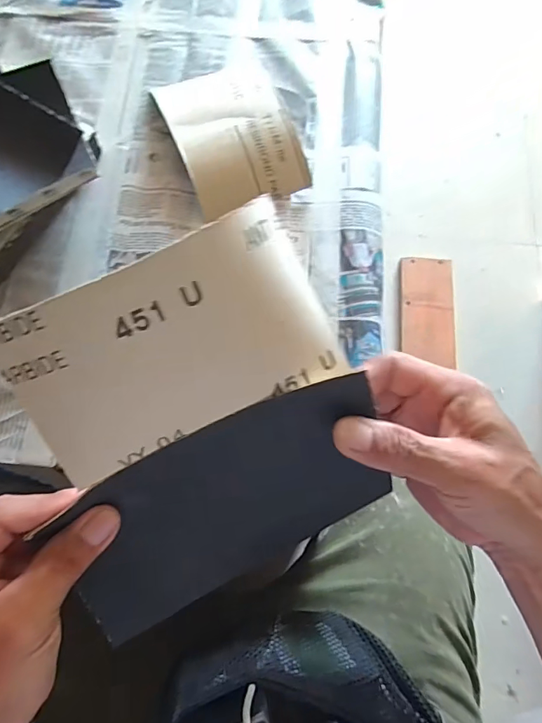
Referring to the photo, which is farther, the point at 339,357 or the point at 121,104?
the point at 121,104

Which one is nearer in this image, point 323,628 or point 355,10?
point 323,628

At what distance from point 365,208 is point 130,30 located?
33.3cm

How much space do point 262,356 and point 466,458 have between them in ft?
0.36

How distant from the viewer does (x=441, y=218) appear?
41.31 inches

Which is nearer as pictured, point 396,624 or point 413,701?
point 413,701

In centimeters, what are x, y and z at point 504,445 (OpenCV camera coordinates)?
(11.9, 4.4, 23.9)

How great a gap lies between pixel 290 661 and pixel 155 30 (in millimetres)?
614

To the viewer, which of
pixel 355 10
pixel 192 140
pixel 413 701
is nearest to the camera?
pixel 413 701

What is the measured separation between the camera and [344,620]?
14.29 inches

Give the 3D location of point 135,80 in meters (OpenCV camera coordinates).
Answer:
(-0.140, -0.287, 0.484)

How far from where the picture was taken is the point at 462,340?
0.92 meters

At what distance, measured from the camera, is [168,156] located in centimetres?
44.5

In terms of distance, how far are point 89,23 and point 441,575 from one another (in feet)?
2.31

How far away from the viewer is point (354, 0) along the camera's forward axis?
0.53 meters

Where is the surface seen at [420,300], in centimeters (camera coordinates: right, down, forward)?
(29.9, -11.9, 95.1)

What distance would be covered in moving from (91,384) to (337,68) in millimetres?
449

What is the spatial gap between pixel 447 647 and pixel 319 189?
45.7cm

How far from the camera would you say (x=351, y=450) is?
0.24m

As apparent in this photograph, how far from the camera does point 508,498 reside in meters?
0.23

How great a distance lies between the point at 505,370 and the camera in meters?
0.90

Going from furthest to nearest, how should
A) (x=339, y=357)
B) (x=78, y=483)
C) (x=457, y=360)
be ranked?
(x=457, y=360) → (x=339, y=357) → (x=78, y=483)

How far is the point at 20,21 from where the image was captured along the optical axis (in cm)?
51.6
